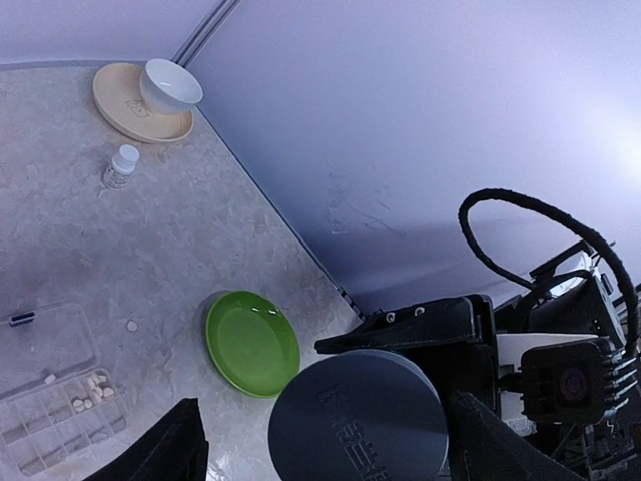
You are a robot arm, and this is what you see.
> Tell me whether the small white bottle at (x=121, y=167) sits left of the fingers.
Yes.
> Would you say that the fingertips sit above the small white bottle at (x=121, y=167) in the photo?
No.
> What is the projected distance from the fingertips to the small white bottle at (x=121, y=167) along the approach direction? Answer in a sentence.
To be level with the small white bottle at (x=121, y=167), the gripper must still advance 33.0 centimeters.
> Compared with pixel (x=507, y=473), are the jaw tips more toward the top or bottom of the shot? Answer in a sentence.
The jaw tips are nearer the top of the shot than pixel (x=507, y=473).
